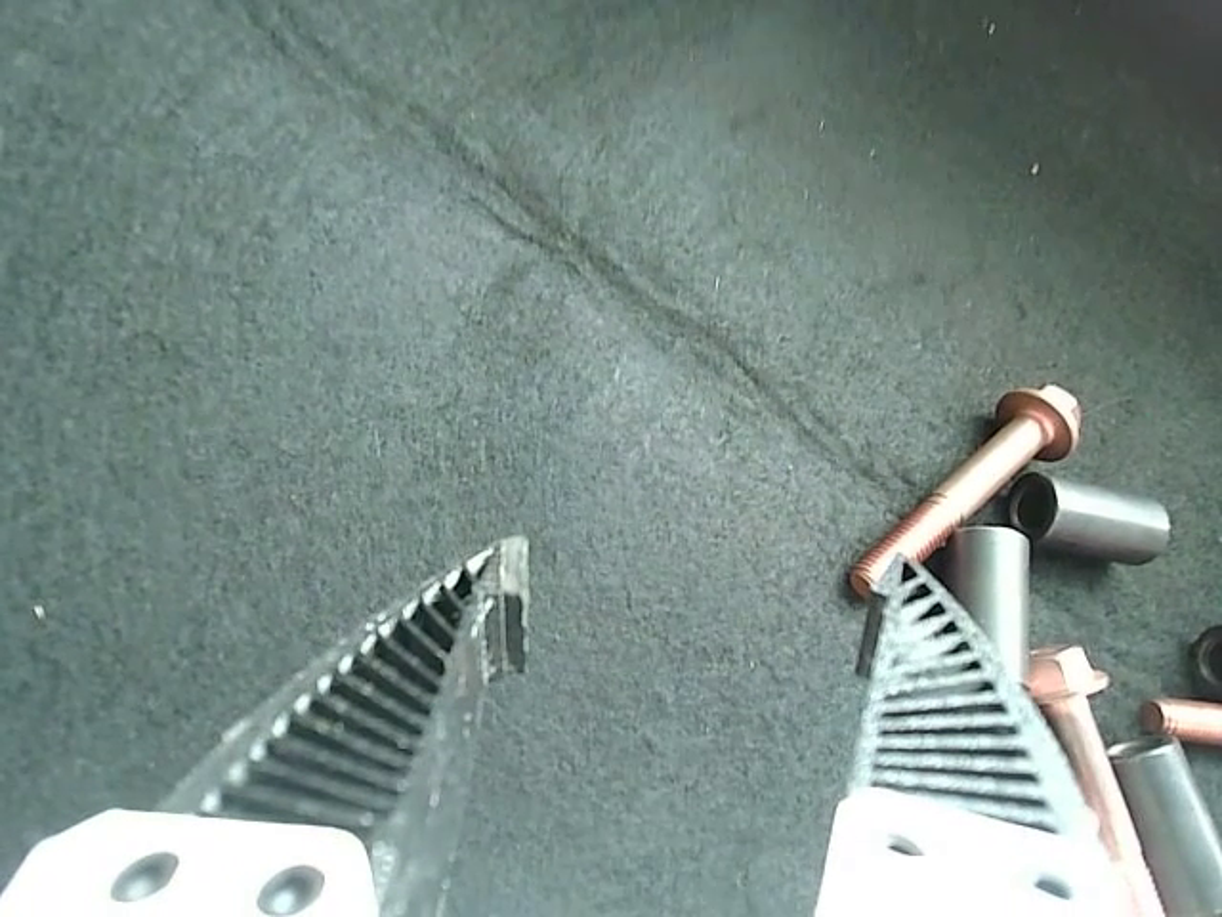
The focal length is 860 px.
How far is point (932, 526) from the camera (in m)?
0.186
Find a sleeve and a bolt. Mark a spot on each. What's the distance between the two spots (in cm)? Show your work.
Sleeve: at (1089, 516), depth: about 19.2 cm
Bolt: at (965, 488), depth: about 19.0 cm
Offset in the image plane: about 2.9 cm
Depth offset = 19.2 - 19.0 = 0.2 cm
Distance = sqrt(offset in the image plane^2 + depth offset^2) = sqrt(2.9^2 + 0.2^2) = 2.9 cm
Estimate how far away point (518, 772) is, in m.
0.151
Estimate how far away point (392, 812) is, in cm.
8.4
